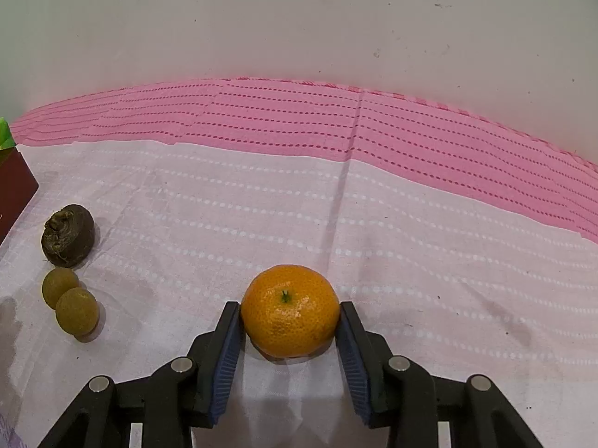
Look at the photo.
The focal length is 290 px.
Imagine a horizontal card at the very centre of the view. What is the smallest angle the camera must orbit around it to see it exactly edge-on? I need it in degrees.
about 49°
